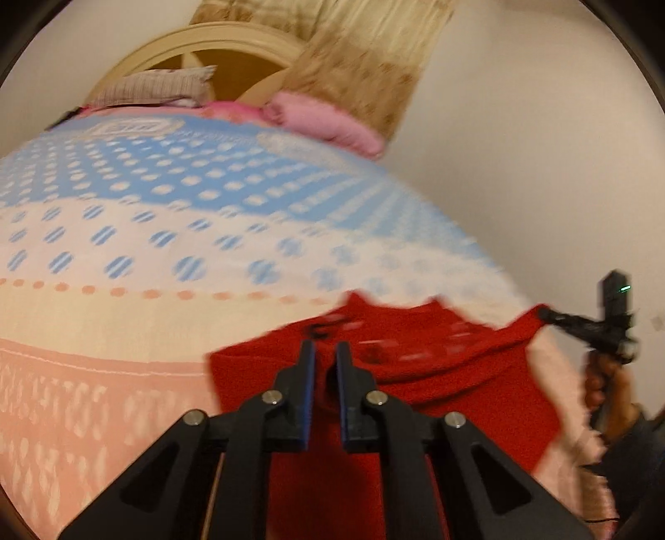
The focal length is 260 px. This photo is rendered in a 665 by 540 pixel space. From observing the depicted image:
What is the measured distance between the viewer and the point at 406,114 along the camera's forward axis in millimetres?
1512

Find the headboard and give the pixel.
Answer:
(199,45)

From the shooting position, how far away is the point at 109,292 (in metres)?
0.15

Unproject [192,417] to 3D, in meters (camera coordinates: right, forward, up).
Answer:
(-0.040, 0.061, -0.041)

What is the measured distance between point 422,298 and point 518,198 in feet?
3.96

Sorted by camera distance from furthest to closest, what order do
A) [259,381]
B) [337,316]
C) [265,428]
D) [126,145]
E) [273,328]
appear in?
[126,145] → [337,316] → [273,328] → [259,381] → [265,428]

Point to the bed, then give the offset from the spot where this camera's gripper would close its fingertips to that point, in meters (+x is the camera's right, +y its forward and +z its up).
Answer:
(124, 315), offset (-0.155, 0.020, 0.009)

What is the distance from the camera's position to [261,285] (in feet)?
0.77

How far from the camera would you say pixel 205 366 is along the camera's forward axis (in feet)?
0.51

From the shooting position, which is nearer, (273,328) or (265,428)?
(265,428)

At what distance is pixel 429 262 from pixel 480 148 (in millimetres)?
1289

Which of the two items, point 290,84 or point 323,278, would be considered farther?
point 290,84

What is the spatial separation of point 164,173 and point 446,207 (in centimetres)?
152.4

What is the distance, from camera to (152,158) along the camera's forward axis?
35.6cm

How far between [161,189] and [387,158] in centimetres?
182.2

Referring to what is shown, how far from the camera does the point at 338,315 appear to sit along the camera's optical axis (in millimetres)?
237

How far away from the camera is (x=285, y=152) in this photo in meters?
0.64

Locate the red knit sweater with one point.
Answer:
[420,374]

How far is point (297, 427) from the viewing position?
66 mm

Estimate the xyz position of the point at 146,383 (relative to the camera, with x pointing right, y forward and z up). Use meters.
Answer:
(-0.118, 0.127, -0.066)
